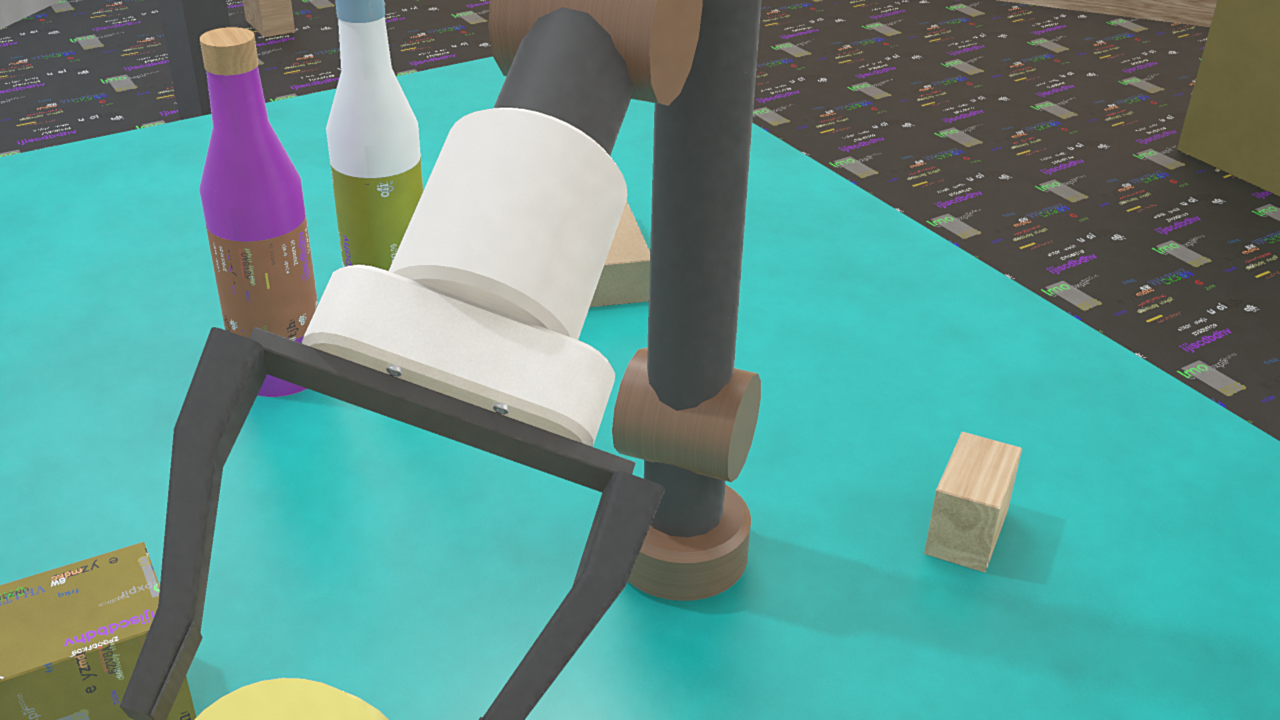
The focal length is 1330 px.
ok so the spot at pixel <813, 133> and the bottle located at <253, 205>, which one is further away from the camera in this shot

spot at pixel <813, 133>

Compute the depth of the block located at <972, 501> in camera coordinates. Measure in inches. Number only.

28.1

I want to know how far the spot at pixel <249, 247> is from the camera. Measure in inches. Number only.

31.4

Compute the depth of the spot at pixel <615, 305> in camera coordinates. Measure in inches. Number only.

37.8

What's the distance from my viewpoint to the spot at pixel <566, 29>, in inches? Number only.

18.0

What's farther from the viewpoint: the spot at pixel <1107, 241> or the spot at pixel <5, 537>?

spot at pixel <1107, 241>

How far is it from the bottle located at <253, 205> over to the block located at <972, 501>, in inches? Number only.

17.6

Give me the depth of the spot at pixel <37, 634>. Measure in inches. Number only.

23.1

